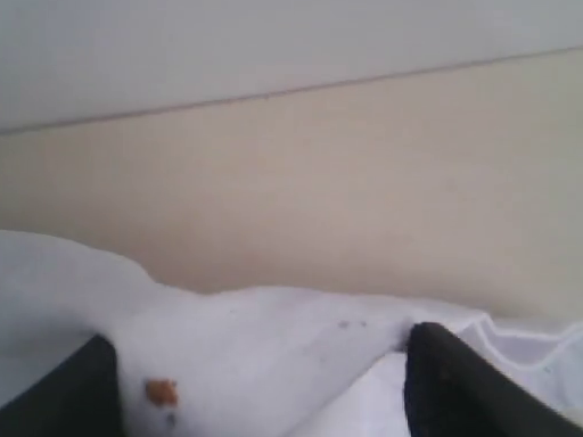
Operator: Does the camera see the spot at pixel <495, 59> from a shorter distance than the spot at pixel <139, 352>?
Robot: No
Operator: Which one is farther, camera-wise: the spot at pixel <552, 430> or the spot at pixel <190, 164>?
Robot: The spot at pixel <190, 164>
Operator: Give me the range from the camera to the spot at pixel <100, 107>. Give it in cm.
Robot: About 41.9cm
